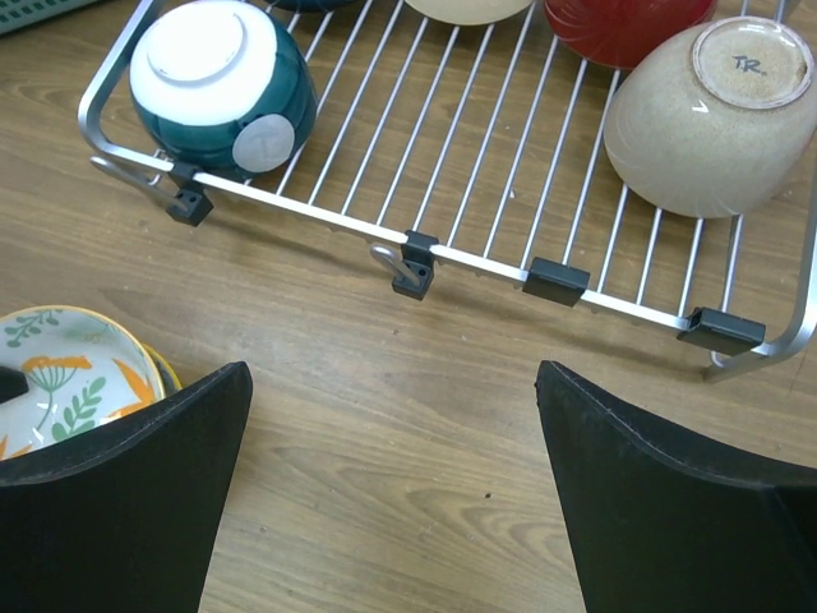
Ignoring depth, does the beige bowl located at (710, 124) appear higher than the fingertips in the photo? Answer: Yes.
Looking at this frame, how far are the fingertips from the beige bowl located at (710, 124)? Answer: Something like 22.9 centimeters.
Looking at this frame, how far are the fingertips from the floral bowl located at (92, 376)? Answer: Something like 23.2 centimeters.
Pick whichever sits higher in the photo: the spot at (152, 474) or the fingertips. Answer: The fingertips are higher in the photo.
